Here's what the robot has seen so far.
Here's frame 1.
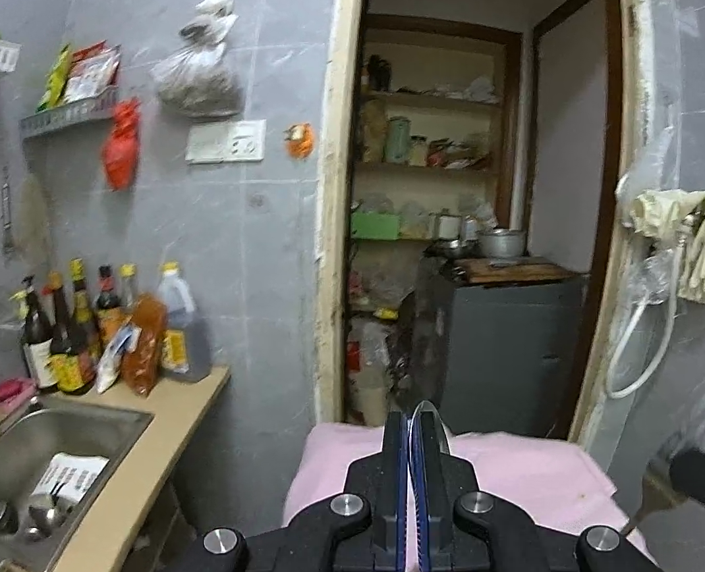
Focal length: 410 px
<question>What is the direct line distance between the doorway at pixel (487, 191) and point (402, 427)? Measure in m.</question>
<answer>2.19 m.</answer>
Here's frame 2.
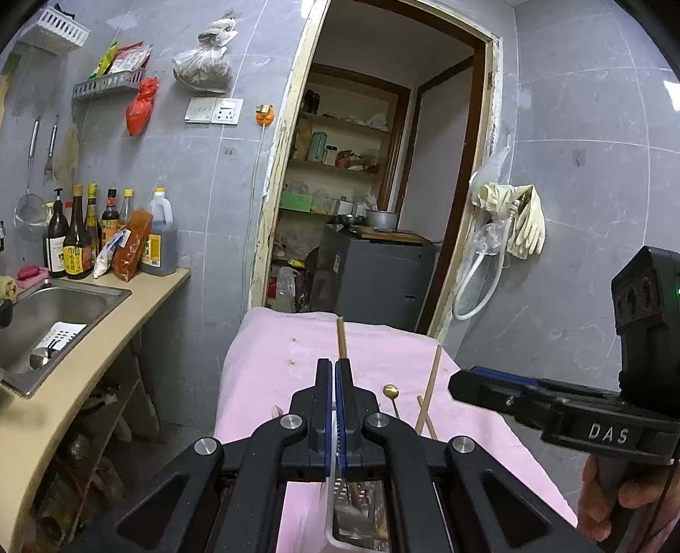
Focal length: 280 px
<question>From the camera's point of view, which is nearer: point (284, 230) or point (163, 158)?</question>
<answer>Point (163, 158).</answer>
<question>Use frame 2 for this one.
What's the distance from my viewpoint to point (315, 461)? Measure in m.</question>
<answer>0.06 m.</answer>
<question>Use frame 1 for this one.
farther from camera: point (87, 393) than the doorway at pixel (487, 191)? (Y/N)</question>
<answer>N.</answer>
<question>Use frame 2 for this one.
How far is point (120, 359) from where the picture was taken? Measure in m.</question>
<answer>0.66 m.</answer>
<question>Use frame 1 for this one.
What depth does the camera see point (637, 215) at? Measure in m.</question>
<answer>0.73 m.</answer>
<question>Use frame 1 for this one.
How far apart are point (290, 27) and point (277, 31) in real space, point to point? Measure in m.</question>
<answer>0.03 m.</answer>
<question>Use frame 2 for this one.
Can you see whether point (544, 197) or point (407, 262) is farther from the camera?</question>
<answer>Point (407, 262).</answer>
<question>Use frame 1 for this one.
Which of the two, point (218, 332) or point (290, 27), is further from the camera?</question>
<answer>Point (218, 332).</answer>
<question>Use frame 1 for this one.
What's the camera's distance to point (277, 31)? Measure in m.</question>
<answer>0.73 m.</answer>
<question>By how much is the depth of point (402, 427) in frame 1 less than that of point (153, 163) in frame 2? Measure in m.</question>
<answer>0.54 m.</answer>
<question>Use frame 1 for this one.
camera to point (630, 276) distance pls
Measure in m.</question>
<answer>0.74 m.</answer>
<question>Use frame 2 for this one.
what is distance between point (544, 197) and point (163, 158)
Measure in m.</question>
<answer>1.22 m.</answer>
